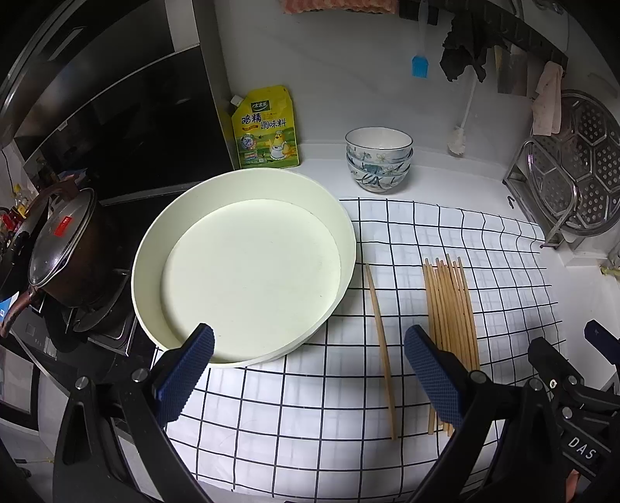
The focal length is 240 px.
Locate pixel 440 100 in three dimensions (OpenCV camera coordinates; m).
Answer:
(0.265, -0.324, 0.345)

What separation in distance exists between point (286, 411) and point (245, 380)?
62 mm

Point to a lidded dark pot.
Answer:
[70,255]

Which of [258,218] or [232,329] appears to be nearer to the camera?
[232,329]

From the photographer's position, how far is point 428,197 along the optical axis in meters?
0.42

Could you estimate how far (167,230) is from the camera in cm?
32.2

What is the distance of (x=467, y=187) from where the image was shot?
436 mm

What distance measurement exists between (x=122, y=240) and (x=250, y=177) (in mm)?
259

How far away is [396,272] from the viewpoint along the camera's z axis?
1.067ft

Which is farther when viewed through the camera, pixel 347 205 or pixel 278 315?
pixel 347 205

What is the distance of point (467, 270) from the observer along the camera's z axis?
0.32 meters

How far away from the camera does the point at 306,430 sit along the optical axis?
0.21m

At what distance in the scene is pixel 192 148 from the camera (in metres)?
0.39

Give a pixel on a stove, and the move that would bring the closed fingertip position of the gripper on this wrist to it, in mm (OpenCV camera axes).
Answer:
[112, 329], offset (-322, 80, 146)

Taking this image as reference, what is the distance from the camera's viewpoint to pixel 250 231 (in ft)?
1.14

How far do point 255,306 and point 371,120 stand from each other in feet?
1.35

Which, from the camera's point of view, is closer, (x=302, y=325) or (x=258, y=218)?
(x=302, y=325)

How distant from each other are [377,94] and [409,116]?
8.2 cm

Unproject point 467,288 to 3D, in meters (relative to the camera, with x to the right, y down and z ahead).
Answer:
(0.239, 0.043, 0.301)
